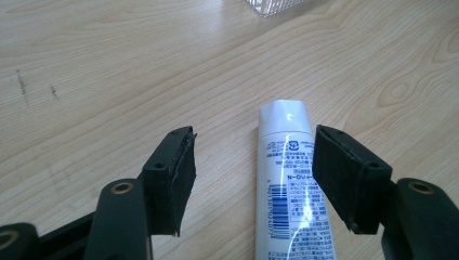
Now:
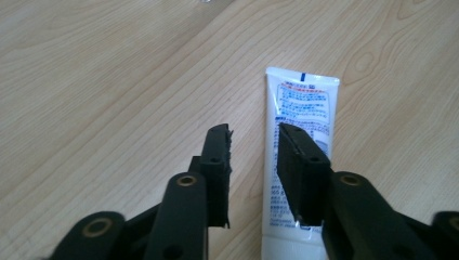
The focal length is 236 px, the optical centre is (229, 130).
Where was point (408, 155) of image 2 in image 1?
[437, 179]
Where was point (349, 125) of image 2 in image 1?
[381, 140]
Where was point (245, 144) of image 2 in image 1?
hidden
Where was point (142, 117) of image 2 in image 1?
[192, 95]
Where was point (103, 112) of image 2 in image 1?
[158, 84]
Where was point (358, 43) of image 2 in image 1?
[395, 74]
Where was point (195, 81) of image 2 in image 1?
[244, 76]
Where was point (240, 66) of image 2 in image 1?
[286, 72]
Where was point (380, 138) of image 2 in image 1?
[410, 158]
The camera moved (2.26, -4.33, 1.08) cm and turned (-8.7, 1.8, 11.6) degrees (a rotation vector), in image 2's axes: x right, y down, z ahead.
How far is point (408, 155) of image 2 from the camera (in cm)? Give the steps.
Same point in image 1: (437, 179)
Lens distortion: small
Corrected for the turn = (437, 179) rotated by (8.7, -1.8, -11.6) degrees = (425, 102)
Shift in y = 102 − 155 = -53 px
Pixels from centre = 102 − 130 = -28 px
Depth = (focal length × move down − pixels from centre × move ahead) / shift = (236 × (-4.33) − (-28) × 1.08) / (-53) = (-1021.88 − (-30.24)) / (-53) = -991.64 / (-53) = 18.7 cm
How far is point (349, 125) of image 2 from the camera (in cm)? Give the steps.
Same point in image 1: (381, 140)
Lens distortion: small
Corrected for the turn = (381, 140) rotated by (8.7, -1.8, -11.6) degrees = (368, 74)
Shift in y = 74 − 125 = -51 px
Pixels from centre = 74 − 130 = -56 px
Depth = (focal length × move down − pixels from centre × move ahead) / shift = (236 × (-4.33) − (-56) × 1.08) / (-51) = (-1021.88 − (-60.48)) / (-51) = -961.4 / (-51) = 18.9 cm
